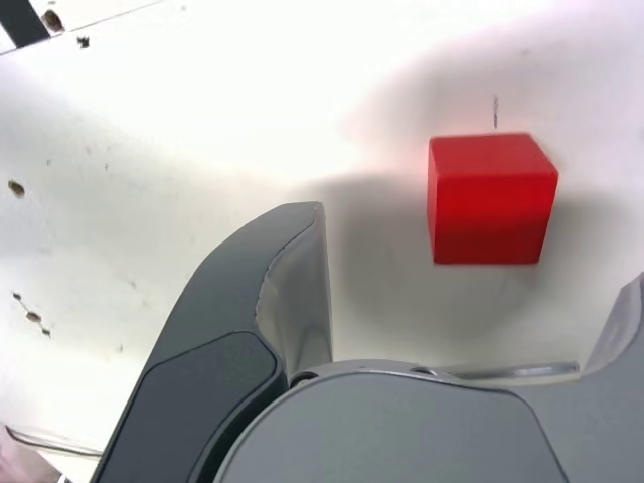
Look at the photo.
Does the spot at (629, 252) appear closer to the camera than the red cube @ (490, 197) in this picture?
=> No
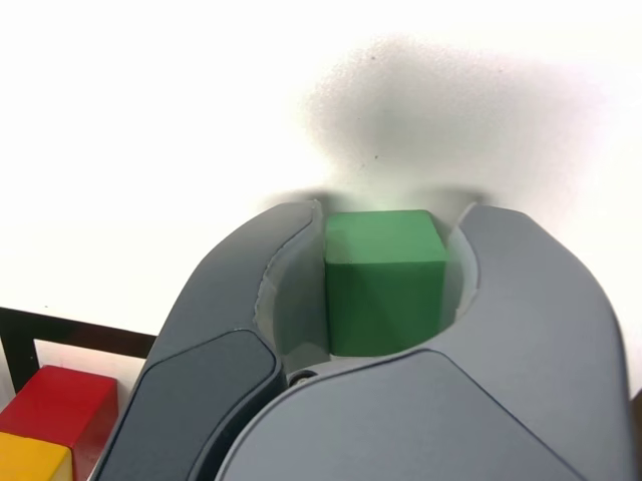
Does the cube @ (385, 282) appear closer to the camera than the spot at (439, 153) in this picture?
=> Yes
